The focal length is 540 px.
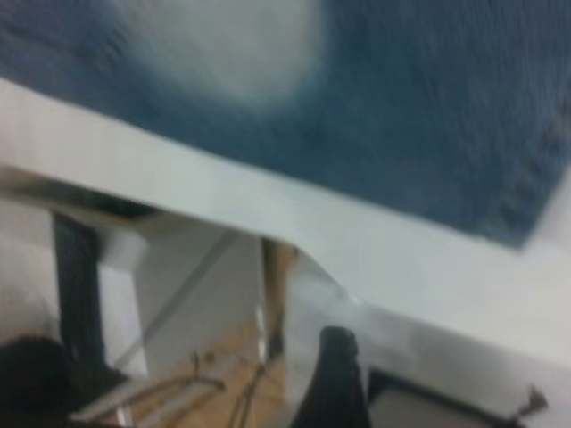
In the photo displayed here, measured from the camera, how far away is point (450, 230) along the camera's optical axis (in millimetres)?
254

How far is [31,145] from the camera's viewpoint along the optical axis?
467mm

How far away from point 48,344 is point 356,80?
1.38 metres

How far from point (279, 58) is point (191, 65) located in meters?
0.07

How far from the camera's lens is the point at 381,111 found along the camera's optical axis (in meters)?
0.26

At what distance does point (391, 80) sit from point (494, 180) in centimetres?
6.6

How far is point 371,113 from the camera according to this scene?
0.27m

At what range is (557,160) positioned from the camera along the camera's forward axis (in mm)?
220

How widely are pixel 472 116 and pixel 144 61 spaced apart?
0.21m

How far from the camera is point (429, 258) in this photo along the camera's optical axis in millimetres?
263

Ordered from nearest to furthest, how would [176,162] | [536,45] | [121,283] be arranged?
[536,45] → [176,162] → [121,283]

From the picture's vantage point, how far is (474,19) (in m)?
0.23

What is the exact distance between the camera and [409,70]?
0.819 feet

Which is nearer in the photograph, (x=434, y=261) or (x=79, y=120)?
(x=434, y=261)

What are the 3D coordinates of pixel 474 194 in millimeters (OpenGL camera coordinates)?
(86, 11, -243)

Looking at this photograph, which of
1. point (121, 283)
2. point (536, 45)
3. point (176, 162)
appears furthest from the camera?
point (121, 283)

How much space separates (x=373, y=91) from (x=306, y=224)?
0.272 feet

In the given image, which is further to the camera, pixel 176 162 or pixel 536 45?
pixel 176 162

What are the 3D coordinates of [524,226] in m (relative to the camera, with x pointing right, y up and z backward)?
(0.104, -0.004, -0.233)

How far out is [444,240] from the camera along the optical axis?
0.26 m

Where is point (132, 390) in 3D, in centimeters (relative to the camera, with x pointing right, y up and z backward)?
(-38.1, -44.4, -140.7)

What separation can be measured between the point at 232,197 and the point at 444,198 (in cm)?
13.6

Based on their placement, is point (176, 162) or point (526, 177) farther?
point (176, 162)
